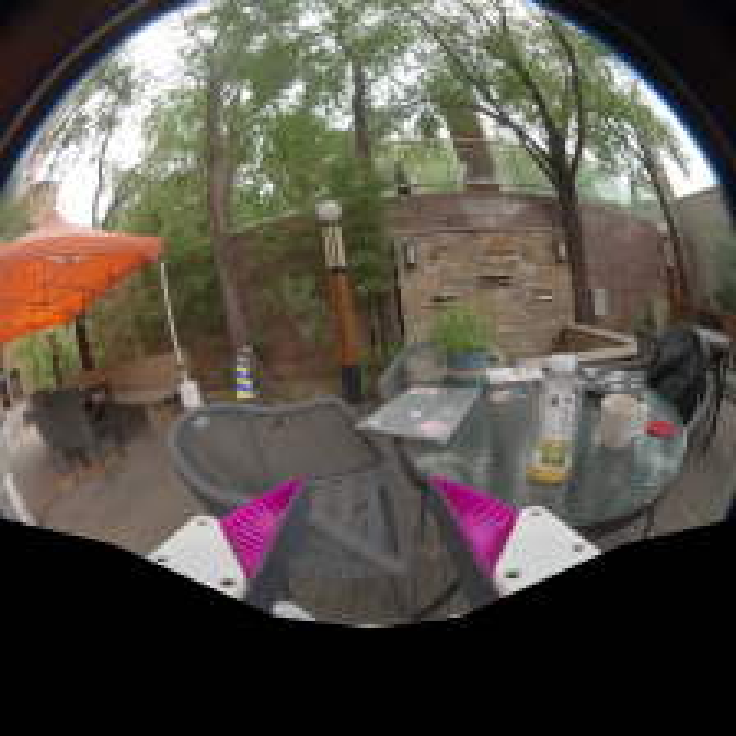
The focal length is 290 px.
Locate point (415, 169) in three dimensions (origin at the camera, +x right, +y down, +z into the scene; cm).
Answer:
(62.6, -269.7, 321.0)

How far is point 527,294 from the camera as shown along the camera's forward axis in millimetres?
3225

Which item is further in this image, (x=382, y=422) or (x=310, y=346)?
(x=310, y=346)

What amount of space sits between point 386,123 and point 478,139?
136.6 cm

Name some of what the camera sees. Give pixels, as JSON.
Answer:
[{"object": "table", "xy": [609, 478]}, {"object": "orange canopy", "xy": [67, 271]}]

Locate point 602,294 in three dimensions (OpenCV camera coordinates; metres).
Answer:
(3.171, -0.984, 2.809)

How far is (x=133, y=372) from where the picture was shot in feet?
8.99

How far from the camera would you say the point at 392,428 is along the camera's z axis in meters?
0.62

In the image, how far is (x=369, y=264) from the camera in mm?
2907

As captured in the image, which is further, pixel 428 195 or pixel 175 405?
pixel 428 195

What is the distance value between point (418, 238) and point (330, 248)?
4.537 ft

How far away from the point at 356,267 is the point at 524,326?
7.371ft

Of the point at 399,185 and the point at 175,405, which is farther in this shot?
the point at 399,185

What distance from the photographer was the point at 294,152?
278.8cm

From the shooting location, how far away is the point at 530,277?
3.17 meters

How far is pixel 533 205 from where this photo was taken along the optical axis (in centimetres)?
297.6

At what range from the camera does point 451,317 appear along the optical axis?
0.83 metres

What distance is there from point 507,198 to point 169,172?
4.60 metres
